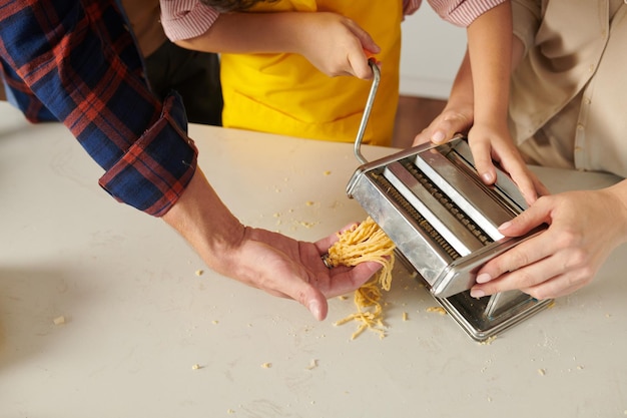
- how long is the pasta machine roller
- Best guess, 0.286 m.
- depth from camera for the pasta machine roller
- 0.825 m from the camera.
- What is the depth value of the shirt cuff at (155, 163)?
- Around 0.868 m.
